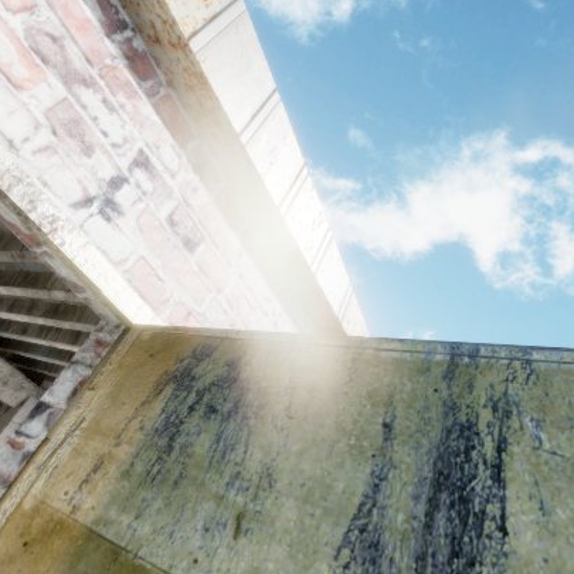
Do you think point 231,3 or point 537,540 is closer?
point 537,540

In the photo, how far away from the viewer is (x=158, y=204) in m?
2.27

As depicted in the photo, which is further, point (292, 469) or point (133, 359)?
point (133, 359)

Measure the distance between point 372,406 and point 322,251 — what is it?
201 cm

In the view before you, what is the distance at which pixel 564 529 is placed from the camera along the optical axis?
917 millimetres

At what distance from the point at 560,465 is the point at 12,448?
203 centimetres

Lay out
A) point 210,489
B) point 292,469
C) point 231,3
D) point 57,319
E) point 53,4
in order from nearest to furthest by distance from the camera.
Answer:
point 292,469 < point 210,489 < point 53,4 < point 231,3 < point 57,319

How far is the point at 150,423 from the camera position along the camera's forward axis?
65.8 inches

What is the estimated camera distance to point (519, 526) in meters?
0.96

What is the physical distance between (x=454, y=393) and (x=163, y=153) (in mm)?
1790

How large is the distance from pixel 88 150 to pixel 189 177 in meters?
0.60

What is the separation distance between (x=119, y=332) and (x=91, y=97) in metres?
1.11

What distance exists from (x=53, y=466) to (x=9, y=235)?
299 centimetres

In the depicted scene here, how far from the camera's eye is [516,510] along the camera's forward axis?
97 cm

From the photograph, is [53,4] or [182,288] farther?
[182,288]

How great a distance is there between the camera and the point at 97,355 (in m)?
2.22

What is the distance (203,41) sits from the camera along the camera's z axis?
2112 millimetres

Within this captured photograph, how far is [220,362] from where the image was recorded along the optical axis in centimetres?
170

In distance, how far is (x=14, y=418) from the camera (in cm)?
720

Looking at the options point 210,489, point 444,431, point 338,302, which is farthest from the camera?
point 338,302

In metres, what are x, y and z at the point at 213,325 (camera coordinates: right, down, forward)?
(-0.43, 0.20, 2.67)

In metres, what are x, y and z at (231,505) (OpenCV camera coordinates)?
(-0.15, 0.57, 1.30)

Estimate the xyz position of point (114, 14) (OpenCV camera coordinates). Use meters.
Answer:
(-0.81, -1.27, 1.97)
